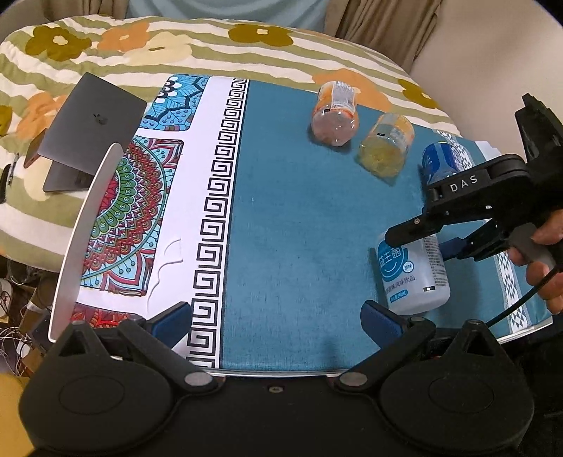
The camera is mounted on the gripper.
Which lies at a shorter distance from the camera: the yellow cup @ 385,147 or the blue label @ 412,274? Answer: I'd say the blue label.
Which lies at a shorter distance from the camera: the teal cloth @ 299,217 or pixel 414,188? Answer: I'd say the teal cloth @ 299,217.
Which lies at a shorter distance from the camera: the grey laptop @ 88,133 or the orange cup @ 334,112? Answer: I'd say the orange cup.
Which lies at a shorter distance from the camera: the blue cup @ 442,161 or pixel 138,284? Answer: I'd say pixel 138,284.
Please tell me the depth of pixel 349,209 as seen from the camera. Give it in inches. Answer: 10.9 inches from the camera.
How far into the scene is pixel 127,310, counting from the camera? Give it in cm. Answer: I'd say 18.3 centimetres.
